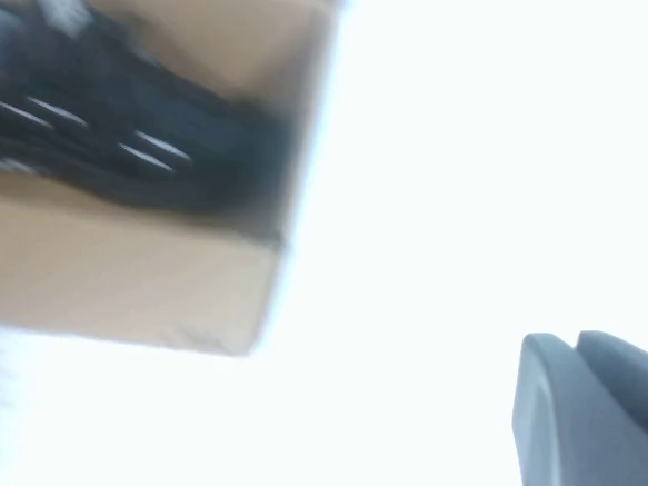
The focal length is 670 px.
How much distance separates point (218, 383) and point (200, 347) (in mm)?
23

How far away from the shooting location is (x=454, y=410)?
0.40 meters

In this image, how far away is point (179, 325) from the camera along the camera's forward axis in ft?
1.19

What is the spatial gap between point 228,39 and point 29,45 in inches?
4.94

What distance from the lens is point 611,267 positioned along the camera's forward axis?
506mm

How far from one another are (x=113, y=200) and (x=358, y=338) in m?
0.18

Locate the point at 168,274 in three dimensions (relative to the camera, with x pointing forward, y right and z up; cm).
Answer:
(31.9, -7.5, -1.5)

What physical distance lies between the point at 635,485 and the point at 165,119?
0.40 m

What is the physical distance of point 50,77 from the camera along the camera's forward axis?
1.394ft

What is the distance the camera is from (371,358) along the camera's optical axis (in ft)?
1.36

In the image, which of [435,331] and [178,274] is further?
[435,331]

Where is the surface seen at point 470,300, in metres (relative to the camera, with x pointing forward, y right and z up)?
(0.460, 0.100, -0.040)

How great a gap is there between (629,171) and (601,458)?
56.2cm

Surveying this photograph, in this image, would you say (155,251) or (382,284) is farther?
(382,284)

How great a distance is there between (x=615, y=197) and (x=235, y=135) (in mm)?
321

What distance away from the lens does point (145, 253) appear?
1.002 ft

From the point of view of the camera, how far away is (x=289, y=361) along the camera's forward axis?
1.323 feet

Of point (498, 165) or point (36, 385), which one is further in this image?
point (498, 165)

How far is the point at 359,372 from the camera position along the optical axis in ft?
1.34

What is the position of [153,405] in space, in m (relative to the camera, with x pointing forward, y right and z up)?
(0.369, -0.094, -0.090)

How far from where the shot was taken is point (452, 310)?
452 mm
